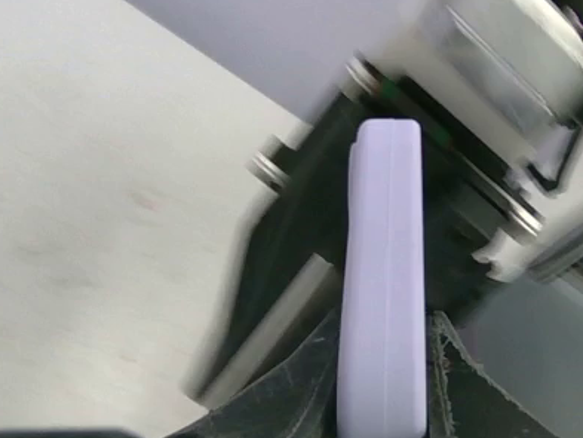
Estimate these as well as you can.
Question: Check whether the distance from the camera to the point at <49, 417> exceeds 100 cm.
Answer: no

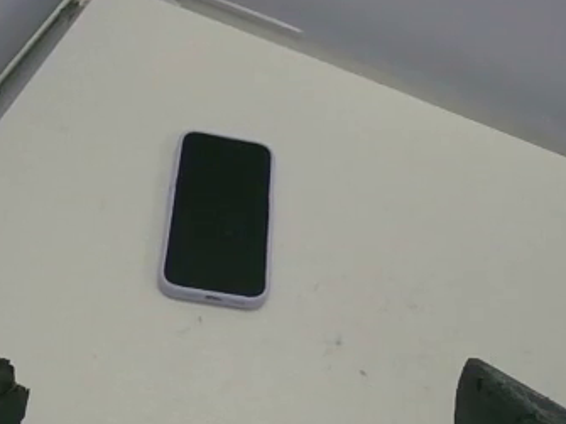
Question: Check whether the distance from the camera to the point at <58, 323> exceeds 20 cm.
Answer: yes

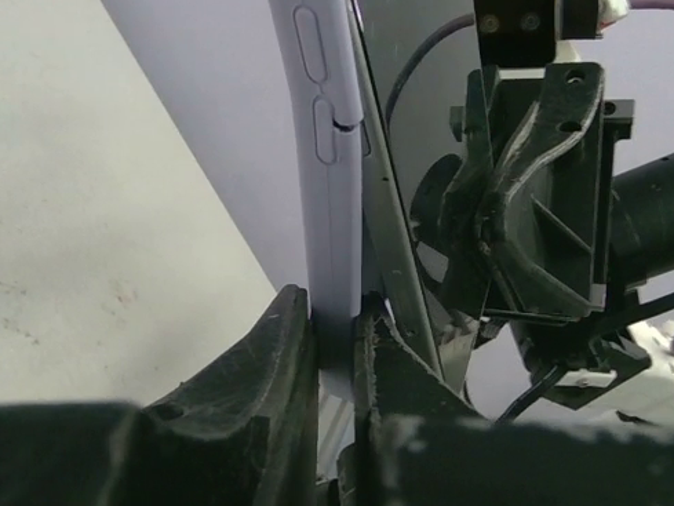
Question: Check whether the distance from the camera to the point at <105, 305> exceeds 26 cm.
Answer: yes

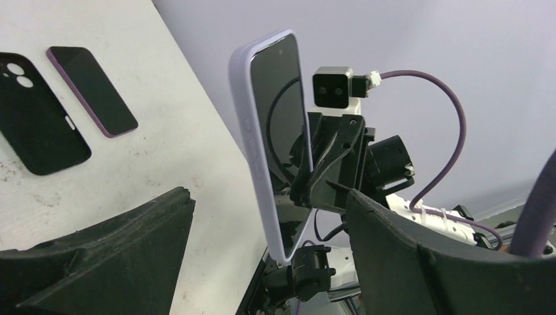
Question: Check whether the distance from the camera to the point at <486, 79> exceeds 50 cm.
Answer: yes

